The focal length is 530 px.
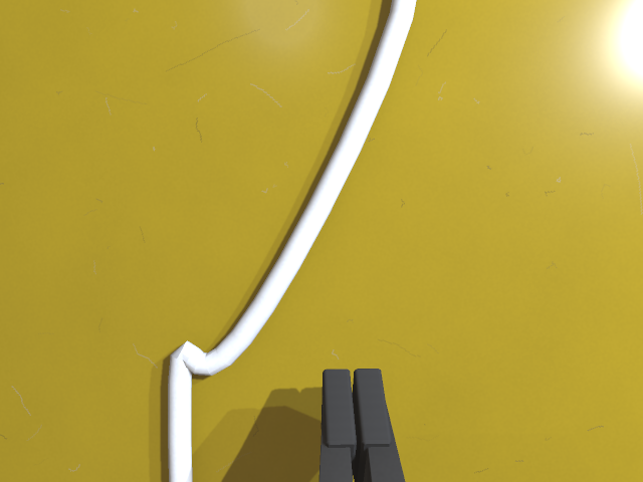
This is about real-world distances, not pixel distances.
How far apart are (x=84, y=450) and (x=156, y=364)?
0.094ft

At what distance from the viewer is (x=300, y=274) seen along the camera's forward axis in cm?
12.6

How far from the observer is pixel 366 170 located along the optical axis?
0.124 m

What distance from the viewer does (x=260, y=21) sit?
125mm

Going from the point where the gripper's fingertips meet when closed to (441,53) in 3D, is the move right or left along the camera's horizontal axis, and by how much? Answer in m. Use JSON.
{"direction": "right", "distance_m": 0.021}

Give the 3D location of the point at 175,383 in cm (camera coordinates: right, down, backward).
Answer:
(-3.4, 3.3, -12.4)

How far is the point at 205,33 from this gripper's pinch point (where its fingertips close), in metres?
0.091

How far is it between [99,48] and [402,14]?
73 millimetres

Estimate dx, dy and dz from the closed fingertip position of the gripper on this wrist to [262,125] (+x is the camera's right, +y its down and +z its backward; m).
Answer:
(-0.020, -0.062, -0.011)

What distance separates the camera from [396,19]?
0.117 meters

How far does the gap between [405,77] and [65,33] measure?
83mm

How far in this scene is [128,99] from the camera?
129mm

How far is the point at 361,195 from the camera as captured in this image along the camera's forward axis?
124 millimetres

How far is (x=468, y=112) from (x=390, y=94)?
0.018 m

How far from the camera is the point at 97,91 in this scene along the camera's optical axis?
0.424 feet

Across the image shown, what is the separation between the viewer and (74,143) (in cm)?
13.0

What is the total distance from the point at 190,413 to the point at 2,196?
0.233 ft

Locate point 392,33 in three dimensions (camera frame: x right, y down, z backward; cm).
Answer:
(1.6, -4.6, -11.7)

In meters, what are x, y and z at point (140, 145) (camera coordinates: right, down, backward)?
(-0.044, -0.023, -0.129)

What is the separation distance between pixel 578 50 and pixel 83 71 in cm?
11.6

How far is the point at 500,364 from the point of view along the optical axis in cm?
12.3
